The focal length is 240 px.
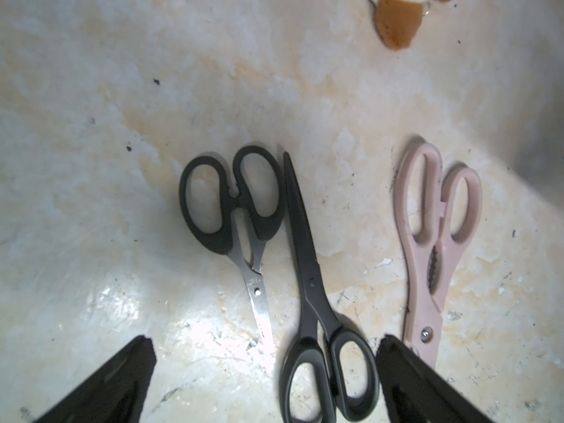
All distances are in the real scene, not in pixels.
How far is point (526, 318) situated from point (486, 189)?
120 mm

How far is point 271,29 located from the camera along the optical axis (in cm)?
13.6

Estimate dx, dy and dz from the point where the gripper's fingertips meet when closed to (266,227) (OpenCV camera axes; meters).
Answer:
(-0.005, -0.042, 0.042)

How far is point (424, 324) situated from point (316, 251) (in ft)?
0.321

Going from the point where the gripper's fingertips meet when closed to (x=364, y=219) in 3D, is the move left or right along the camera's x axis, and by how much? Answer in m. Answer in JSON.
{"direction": "right", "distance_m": 0.060}

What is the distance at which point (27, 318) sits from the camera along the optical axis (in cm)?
10.8

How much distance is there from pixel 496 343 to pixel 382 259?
0.460ft

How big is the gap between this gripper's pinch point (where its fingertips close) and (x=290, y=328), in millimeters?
60

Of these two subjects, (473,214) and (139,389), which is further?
(473,214)

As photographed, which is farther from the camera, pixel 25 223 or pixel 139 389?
pixel 25 223

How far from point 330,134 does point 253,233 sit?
2.98 inches

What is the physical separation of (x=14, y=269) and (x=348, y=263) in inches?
7.09

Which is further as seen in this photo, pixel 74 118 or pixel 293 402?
pixel 293 402

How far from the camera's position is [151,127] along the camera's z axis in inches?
4.75

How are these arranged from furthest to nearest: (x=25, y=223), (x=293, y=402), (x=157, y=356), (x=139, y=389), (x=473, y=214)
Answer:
1. (x=473, y=214)
2. (x=293, y=402)
3. (x=157, y=356)
4. (x=25, y=223)
5. (x=139, y=389)

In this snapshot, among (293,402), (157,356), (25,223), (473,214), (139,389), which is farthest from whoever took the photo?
(473,214)

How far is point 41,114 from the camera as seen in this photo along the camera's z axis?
10.6 centimetres

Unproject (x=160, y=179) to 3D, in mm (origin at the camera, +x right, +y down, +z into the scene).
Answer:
(-65, -16, 123)

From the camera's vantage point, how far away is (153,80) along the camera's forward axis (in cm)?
12.0

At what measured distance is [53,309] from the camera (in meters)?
0.111

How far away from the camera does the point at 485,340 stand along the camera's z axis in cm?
20.5

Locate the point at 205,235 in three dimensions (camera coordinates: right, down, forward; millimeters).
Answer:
(-42, 12, 127)

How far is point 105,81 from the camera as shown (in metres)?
0.113

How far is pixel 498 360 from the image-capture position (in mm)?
211

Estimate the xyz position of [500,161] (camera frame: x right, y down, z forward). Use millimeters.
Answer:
(174, -37, 198)

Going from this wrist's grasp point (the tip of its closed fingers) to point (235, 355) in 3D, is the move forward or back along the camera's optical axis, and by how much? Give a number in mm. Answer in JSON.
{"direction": "forward", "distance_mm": 46}

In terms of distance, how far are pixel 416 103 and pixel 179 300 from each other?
19.5 cm
